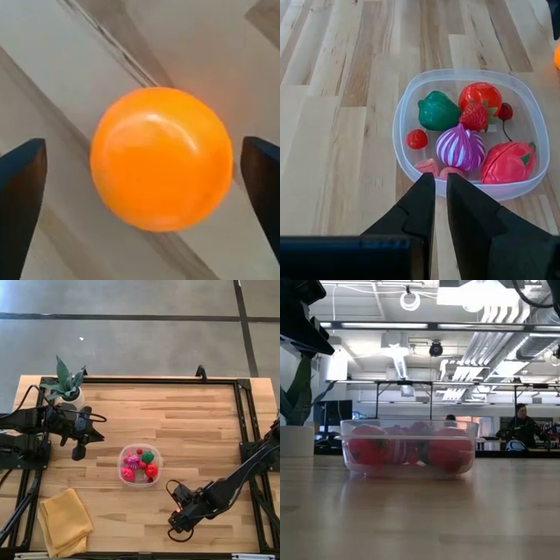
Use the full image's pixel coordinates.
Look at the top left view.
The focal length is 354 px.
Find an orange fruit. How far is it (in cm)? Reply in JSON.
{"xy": [162, 156], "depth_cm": 10.7}
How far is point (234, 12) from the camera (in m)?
0.143
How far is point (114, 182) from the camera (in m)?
0.115
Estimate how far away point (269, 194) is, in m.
0.090
